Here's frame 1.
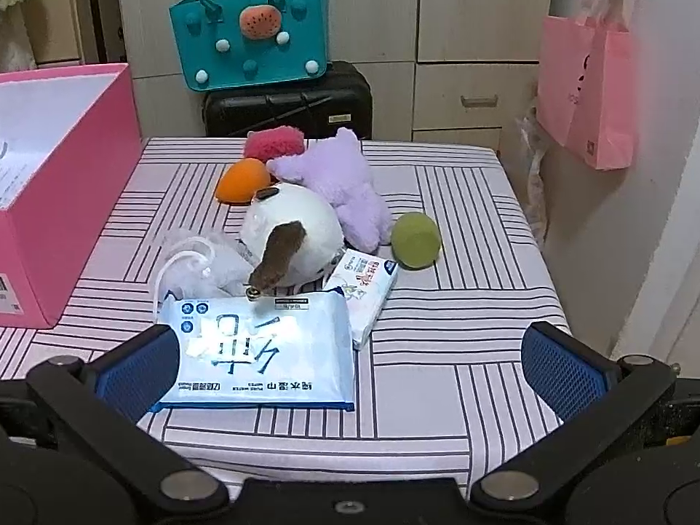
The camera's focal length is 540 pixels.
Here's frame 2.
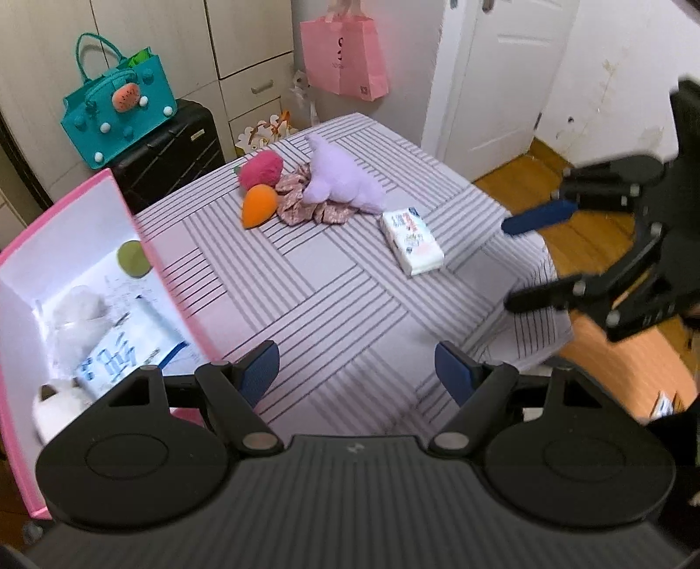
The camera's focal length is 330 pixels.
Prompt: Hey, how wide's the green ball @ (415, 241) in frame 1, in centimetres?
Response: about 4.1 cm

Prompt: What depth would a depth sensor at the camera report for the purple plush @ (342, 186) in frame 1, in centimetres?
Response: about 43.4 cm

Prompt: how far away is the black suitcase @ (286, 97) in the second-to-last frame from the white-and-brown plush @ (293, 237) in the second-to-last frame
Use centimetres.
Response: about 79.5 cm

